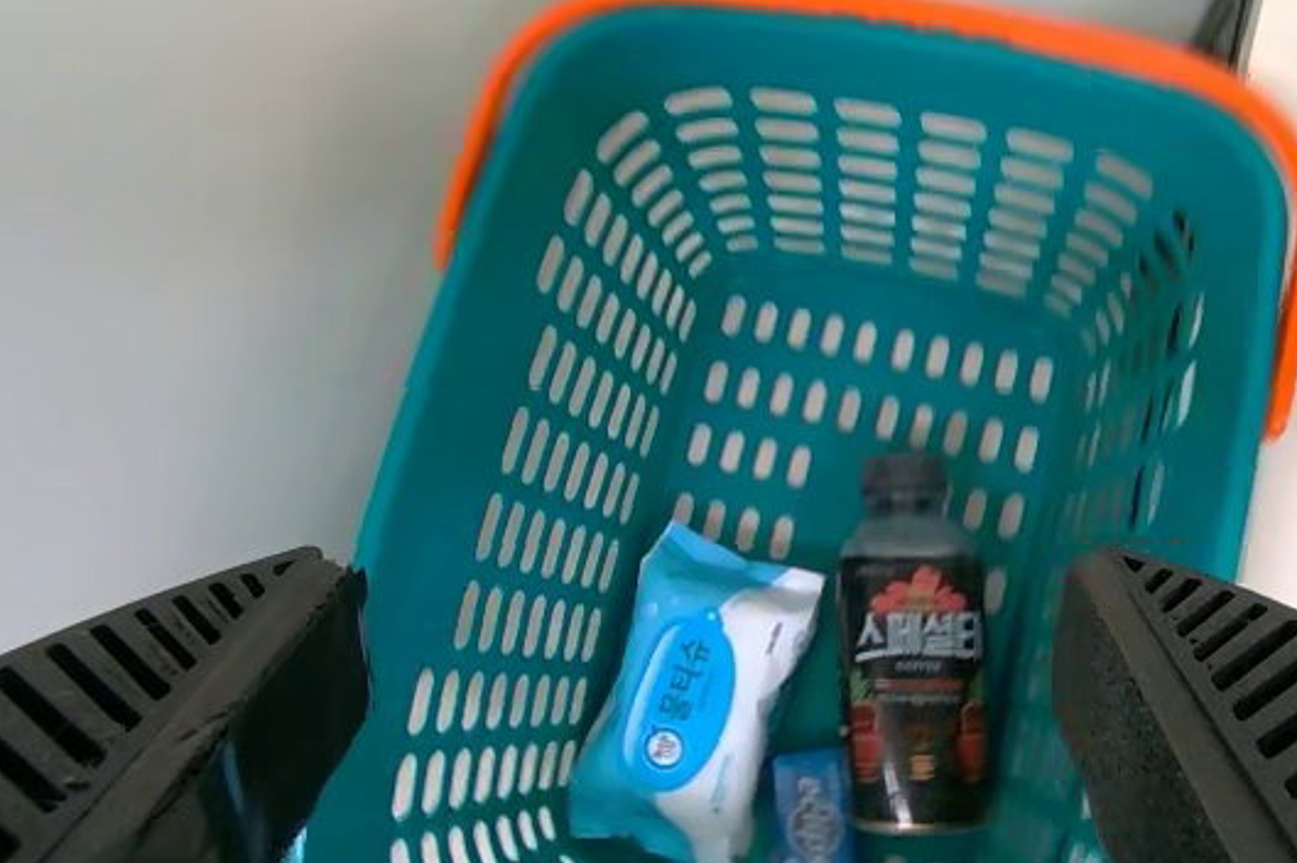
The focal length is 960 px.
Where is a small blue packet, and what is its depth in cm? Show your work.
Position in the image: (817, 842)
Opposite edges: (775, 842), (853, 833)
Span in pixels = √((853 - 775)² + (842 - 833)²) = 79 px
Actual span ≈ 3.6 cm
Depth = focal length × actual span / span in pixels = 960 × 3.6 / 79 = 43.7 cm
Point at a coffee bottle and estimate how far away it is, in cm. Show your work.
Position in the image: (915, 702)
Opposite edges: (908, 454), (917, 832)
Span in pixels = √((917 - 908)² + (832 - 454)²) = 378 px
Actual span ≈ 16.3 cm
Depth = focal length × actual span / span in pixels = 960 × 16.3 / 378 = 41.4 cm
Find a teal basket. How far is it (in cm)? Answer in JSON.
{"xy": [827, 64], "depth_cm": 35.5}
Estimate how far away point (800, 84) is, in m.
0.37
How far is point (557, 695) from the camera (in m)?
0.44
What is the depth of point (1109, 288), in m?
0.41
